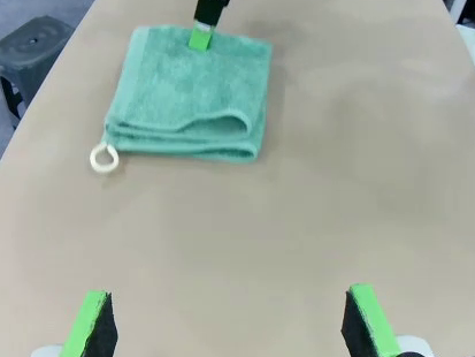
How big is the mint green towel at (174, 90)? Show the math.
True span ≈ 16.0 cm
Edge pixels: (118, 85), (266, 100)
Apparent span = √((266 - 118)² + (100 - 85)²) = 149 px
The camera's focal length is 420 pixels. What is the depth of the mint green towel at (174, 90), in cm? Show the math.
Distance = focal length · true span / apparent span = 420 · 16.0 / 149 = 45.1 cm
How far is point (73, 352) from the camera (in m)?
0.097
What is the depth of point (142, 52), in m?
0.459
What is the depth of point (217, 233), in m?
0.371
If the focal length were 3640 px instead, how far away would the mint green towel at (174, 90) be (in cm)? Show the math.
Distance = focal length · true span / apparent span = 3640 · 16.0 / 149 = 390.9 cm
